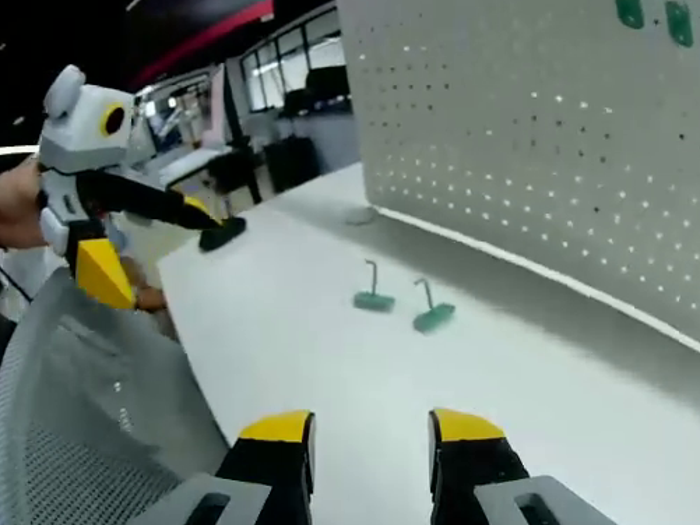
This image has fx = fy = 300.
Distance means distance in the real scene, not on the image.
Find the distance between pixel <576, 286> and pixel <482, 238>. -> 13.6 cm.
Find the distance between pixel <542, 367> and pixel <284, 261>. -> 34.2 cm.
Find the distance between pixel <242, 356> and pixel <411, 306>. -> 18.2 cm.
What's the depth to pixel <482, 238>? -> 35.1 cm.
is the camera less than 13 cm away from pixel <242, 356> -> No.
